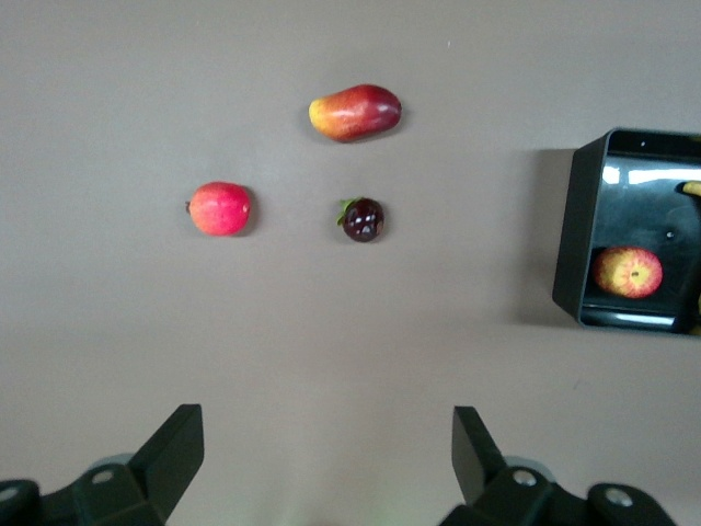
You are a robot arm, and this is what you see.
Horizontal move in the image needed to bring the elongated red-yellow fruit at (x=364, y=110) to the black box at (x=627, y=199): right.
Carrying the elongated red-yellow fruit at (x=364, y=110) to the apple at (x=627, y=271) means a horizontal move to the right in the frame.
Looking at the image, the elongated red-yellow fruit at (x=364, y=110) is positioned relative to the apple at (x=627, y=271) in this vertical direction: up.
In image terms, the vertical direction the elongated red-yellow fruit at (x=364, y=110) must move to reach the black box at (x=627, y=199) is down.
